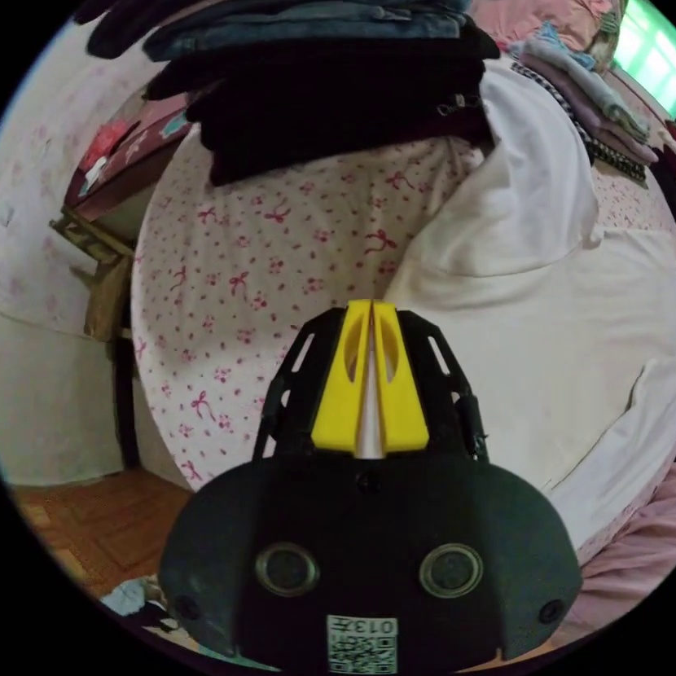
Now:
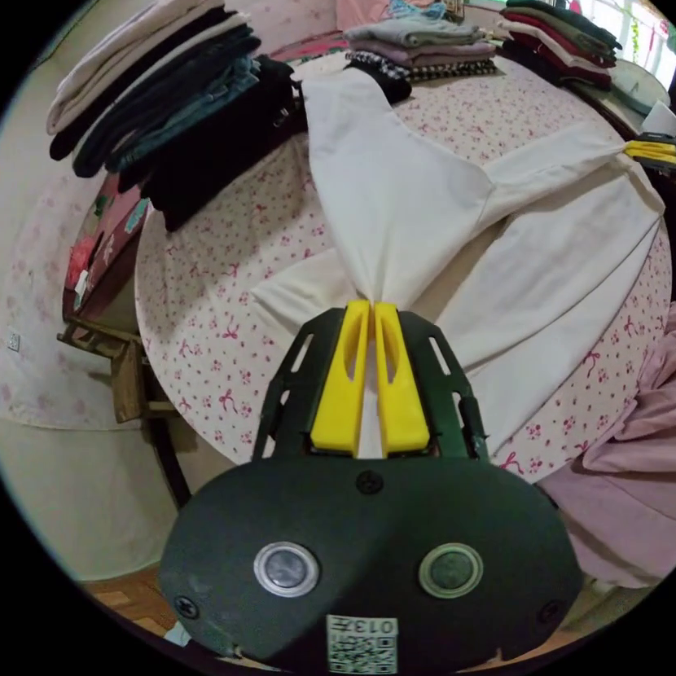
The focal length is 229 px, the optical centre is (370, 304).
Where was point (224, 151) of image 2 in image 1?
[350, 106]
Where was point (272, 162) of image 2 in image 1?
[410, 163]
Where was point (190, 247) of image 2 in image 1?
[236, 233]
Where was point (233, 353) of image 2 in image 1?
hidden
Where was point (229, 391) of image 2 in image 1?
hidden
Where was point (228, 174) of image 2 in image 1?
[336, 143]
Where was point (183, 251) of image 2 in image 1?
[223, 233]
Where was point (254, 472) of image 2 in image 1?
on the gripper
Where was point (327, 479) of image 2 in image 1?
on the gripper
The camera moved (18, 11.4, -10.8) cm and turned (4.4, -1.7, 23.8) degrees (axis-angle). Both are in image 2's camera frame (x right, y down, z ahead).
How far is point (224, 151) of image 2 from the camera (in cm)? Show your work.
Same point in image 1: (350, 106)
Lens distortion: too large to triangulate
Depth ~ 32.7 cm
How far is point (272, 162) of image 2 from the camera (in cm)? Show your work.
Same point in image 1: (410, 163)
Lens distortion: too large to triangulate
Depth ~ 37.8 cm
